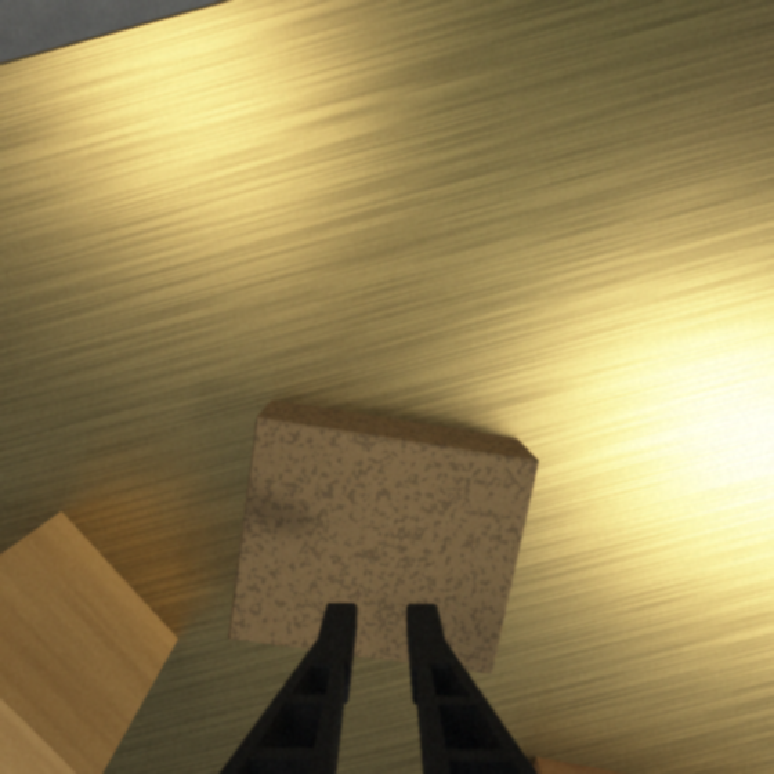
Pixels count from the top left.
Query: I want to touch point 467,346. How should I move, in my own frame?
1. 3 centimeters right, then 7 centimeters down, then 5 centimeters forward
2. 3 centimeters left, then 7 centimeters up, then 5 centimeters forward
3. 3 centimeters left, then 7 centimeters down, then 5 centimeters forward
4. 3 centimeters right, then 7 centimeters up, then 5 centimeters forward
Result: 4
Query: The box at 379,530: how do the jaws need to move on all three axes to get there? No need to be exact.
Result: 0 centimeters left, then 1 centimeter up, then 3 centimeters forward
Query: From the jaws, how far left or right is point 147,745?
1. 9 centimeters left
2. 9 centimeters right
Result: 1
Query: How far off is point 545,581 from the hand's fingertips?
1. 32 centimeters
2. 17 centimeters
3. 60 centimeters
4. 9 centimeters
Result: 4
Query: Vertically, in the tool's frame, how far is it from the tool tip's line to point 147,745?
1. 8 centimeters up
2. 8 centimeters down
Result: 2
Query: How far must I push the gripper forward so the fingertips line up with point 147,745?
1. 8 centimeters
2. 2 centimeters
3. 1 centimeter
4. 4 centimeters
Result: 1
